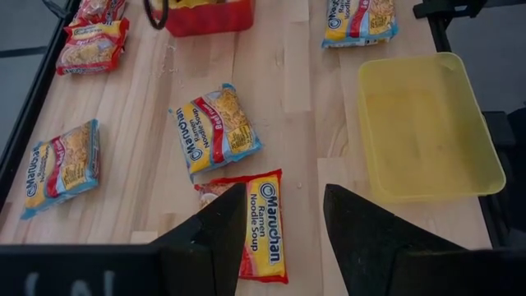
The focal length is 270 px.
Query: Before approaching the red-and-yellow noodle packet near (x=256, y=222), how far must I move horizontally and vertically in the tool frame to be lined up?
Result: In the gripper's own frame, pointing the fingers straight at the red-and-yellow noodle packet near (x=256, y=222) calls for a shift of 0.02 m to the left and 0.14 m down.
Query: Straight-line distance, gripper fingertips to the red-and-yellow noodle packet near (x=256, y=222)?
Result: The gap from the gripper tips to the red-and-yellow noodle packet near (x=256, y=222) is around 0.23 m.
